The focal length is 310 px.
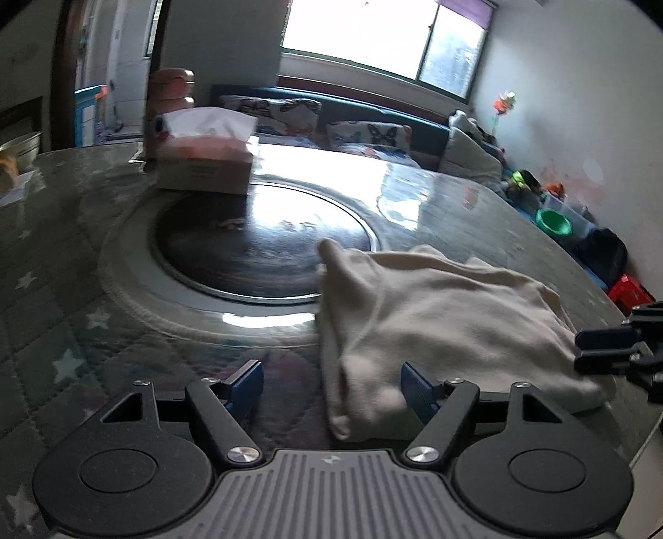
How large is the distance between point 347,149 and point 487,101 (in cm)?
194.4

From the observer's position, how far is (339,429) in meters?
0.147

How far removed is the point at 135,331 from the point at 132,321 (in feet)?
0.035

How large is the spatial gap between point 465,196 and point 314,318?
1.668 ft

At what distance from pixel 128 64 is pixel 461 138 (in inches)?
157.92

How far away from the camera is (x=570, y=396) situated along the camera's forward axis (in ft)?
0.576

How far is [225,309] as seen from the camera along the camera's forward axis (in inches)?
8.15

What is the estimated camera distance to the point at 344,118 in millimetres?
1759

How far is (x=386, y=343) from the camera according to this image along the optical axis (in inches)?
7.07

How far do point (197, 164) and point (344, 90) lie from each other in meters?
2.199

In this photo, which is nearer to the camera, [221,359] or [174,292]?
[221,359]

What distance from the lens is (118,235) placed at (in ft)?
0.786

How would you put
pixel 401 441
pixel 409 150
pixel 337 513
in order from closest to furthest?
pixel 337 513 → pixel 401 441 → pixel 409 150

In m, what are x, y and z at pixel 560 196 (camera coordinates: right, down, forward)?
(1.696, -0.713, 1.778)

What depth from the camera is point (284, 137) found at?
62.15 inches

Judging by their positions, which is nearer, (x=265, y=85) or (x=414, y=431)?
(x=414, y=431)

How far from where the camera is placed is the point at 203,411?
0.076 meters

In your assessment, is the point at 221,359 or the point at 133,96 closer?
the point at 221,359

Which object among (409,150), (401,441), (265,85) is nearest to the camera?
(401,441)

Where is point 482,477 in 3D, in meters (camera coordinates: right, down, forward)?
(0.031, 0.039, 0.051)

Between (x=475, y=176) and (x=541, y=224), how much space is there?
67.7 centimetres

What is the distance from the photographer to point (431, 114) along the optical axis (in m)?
2.333

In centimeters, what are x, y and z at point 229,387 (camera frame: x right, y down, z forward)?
(-3.8, 3.5, 10.4)
